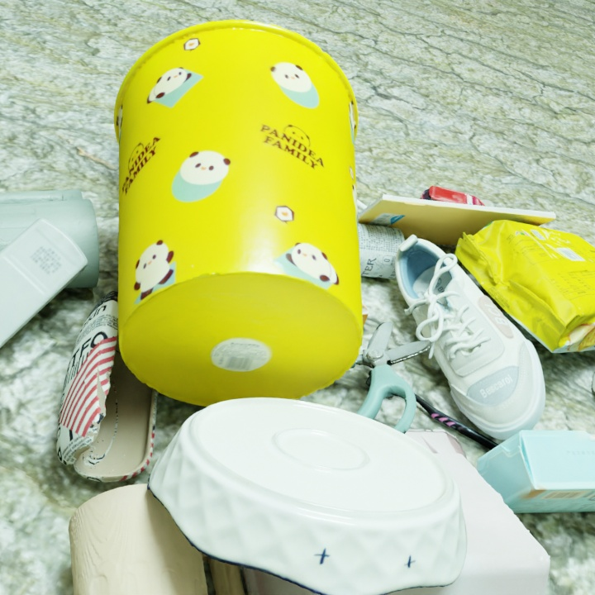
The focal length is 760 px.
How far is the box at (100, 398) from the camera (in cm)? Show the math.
Endpoints: (116, 293), (98, 481)
Physical size ≈ 15.3 cm
Apparent size = √((116 − 98)² + (481 − 293)²) = 189 px
Depth = focal length × physical size / apparent size = 760 × 15.3 / 189 = 61.5 cm
